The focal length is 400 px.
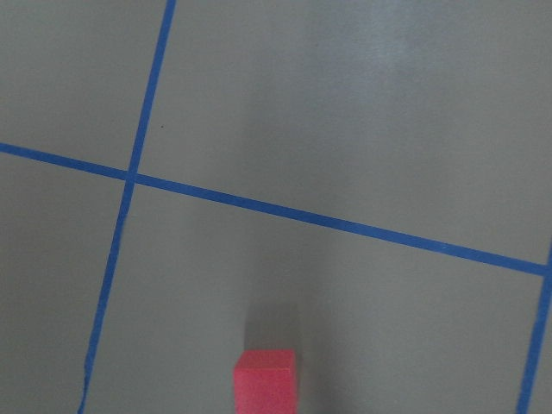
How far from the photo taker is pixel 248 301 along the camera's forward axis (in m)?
0.386

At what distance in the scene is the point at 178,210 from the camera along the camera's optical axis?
398mm

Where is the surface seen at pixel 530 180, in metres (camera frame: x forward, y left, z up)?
(0.355, -0.227, 0.022)

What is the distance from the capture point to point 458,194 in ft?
1.191

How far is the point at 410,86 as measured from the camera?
0.371 meters

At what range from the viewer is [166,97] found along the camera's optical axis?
0.403 meters

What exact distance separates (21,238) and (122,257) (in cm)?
11.5

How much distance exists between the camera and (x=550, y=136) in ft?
1.161

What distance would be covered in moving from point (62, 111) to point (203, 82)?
155 millimetres

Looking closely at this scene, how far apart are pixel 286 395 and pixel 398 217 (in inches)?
7.25

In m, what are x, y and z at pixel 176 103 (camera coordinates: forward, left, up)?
(0.402, 0.101, 0.103)

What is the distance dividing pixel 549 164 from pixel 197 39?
351 millimetres

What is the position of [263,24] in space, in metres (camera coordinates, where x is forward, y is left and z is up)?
(0.392, 0.013, 0.178)

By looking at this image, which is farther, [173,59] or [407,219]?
[173,59]

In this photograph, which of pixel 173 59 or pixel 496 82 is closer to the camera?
pixel 496 82

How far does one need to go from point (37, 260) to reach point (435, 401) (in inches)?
16.42

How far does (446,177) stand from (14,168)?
43.9 centimetres

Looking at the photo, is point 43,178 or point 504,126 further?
point 43,178

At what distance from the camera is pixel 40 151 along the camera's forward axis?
0.420 metres

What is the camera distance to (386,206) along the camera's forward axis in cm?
37.1

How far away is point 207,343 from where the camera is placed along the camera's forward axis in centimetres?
38.9
